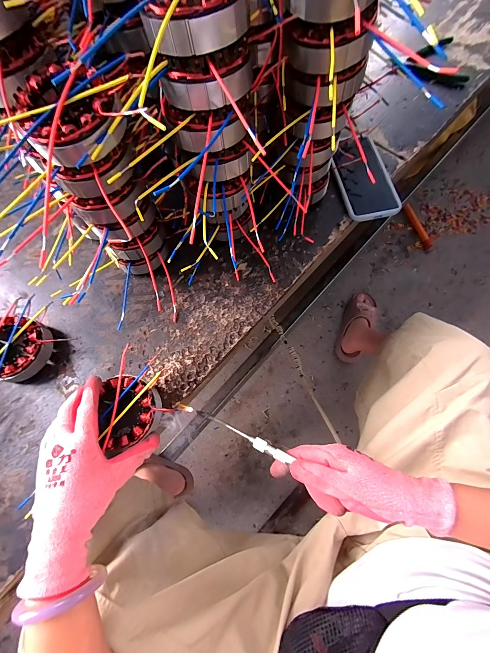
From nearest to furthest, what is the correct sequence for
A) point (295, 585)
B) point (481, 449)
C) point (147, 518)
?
point (295, 585), point (481, 449), point (147, 518)

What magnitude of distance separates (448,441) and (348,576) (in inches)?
9.36

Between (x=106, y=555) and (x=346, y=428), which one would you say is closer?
(x=106, y=555)

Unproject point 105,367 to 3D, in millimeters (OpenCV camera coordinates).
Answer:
(-193, 57, 387)

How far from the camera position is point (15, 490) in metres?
0.339

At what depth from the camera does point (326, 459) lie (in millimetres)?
291

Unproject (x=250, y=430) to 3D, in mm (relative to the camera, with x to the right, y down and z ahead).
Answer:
(16, 322, 872)

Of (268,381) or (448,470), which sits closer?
(448,470)

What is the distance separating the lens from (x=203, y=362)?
1.261ft

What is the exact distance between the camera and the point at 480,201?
41.88 inches

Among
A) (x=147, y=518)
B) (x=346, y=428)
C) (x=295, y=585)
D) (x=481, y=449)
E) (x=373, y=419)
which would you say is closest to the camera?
(x=295, y=585)

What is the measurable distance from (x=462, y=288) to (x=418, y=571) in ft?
3.109

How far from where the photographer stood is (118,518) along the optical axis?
0.396 m

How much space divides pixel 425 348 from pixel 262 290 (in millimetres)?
358

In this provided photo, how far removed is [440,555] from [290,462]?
0.222 meters

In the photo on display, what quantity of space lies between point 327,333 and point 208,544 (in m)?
0.697

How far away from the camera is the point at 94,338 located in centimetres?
40.3

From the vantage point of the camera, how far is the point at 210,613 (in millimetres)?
312

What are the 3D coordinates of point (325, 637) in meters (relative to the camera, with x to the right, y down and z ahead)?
(0.083, 0.321, 0.289)

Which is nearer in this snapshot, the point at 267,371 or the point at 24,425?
the point at 24,425

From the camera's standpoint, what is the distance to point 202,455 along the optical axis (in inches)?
33.82

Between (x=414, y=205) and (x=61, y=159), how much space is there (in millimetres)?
1189

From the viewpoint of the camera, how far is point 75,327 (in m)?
0.411
